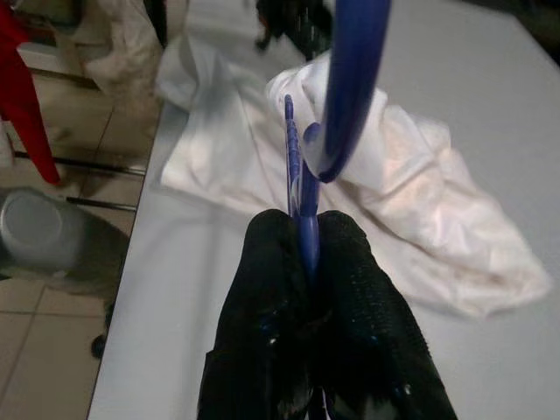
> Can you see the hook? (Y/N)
Y
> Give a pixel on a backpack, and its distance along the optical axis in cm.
This photo doesn't show any backpack.
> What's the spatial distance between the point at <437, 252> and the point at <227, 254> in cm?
Measured in 3D, the distance from the point at <437, 252> to the point at <227, 254> is 17.5 cm.
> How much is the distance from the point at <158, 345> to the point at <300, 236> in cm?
In the real scene, the point at <158, 345> and the point at <300, 236> are separated by 18.6 cm, point to point.
